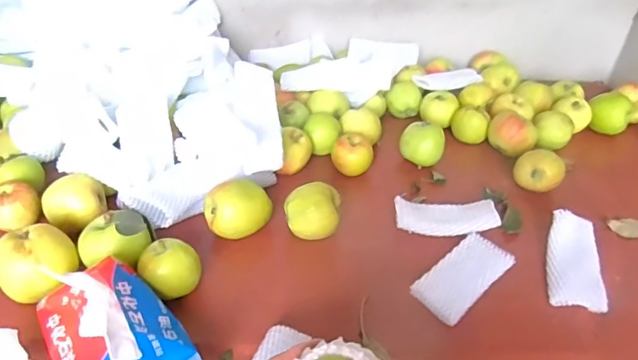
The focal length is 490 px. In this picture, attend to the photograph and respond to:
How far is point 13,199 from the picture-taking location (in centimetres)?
55.8

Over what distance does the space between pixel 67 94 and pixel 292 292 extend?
1.353 ft

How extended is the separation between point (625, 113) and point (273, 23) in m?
0.597

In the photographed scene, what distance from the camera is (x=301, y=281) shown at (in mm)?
539

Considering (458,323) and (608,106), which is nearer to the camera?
(458,323)

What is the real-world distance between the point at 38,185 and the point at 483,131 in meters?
0.607

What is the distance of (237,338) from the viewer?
0.474m

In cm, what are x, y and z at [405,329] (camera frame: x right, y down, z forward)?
(8.5, 14.8, 48.3)

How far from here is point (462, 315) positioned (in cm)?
48.6

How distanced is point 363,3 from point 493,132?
1.122 feet

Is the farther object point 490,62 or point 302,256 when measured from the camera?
point 490,62

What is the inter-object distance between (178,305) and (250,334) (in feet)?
0.269

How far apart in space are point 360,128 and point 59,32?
0.518 m

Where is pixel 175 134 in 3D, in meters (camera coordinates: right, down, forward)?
(-0.179, -0.057, 0.609)

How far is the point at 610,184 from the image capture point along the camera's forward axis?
69.9cm

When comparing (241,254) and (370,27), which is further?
(370,27)

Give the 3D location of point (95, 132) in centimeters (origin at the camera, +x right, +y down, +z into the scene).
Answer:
(-27.6, -5.8, 60.4)

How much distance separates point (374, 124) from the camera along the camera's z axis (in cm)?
71.9

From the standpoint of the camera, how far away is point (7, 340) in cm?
39.9

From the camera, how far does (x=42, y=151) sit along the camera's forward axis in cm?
63.2

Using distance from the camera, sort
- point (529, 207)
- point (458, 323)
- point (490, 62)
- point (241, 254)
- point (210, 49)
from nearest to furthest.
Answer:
point (458, 323)
point (241, 254)
point (529, 207)
point (210, 49)
point (490, 62)

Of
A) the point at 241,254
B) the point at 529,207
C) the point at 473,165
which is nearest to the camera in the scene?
the point at 241,254

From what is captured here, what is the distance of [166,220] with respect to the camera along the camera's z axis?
529mm
